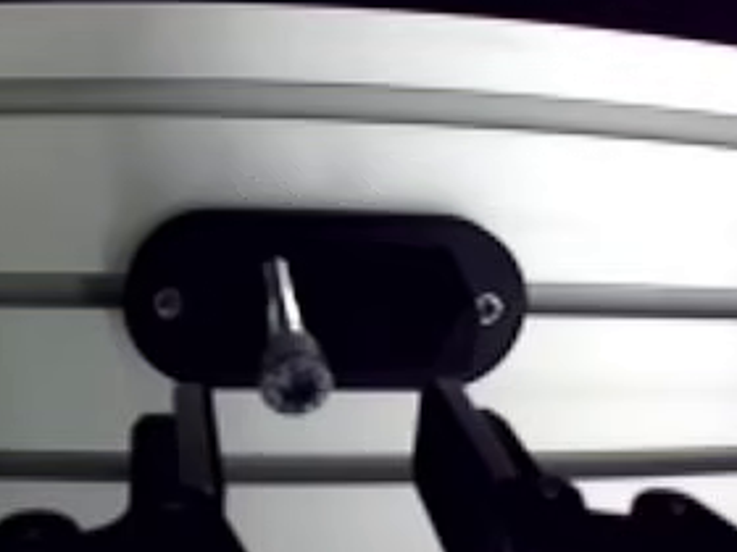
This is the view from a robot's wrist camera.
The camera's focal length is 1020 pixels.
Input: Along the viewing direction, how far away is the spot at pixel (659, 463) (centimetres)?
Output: Somewhere near 30.1 centimetres.
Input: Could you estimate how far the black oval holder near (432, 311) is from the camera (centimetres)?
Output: Close to 26.0 centimetres.
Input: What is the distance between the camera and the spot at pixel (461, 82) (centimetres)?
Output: It's roughly 25.8 centimetres from the lens.
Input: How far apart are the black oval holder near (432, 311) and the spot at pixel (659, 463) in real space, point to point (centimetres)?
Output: The distance is about 9.8 centimetres.
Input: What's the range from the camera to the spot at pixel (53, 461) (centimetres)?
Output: 26.7 centimetres or so.
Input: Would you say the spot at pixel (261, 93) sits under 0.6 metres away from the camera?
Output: Yes.
